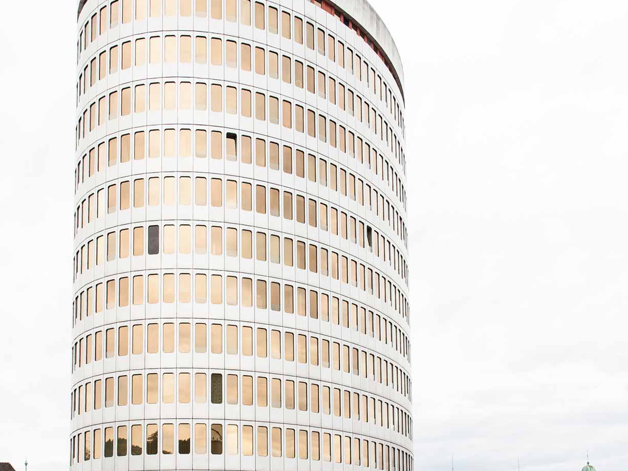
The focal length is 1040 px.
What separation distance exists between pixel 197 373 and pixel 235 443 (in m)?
5.54

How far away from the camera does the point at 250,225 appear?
75.8 metres

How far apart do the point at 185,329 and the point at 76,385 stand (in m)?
10.8

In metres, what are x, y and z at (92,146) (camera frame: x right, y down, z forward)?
(-16.89, -6.82, 78.15)

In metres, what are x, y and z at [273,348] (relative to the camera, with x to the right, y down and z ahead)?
(-2.95, 8.26, 75.51)

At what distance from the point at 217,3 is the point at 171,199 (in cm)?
1565

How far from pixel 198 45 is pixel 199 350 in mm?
22602

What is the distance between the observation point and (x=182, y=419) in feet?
234

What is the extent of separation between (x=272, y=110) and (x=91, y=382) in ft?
79.9

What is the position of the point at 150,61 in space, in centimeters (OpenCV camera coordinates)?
(-1212, -1292, 7637)

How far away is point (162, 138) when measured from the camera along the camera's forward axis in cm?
7509

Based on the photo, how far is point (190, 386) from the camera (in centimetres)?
7177

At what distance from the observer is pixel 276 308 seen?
76.3 metres

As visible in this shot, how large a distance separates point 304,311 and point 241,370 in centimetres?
758

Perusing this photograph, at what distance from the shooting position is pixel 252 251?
248ft

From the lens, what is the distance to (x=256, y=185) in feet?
251

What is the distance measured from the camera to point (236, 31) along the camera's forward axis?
78020 mm

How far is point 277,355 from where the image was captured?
248 ft
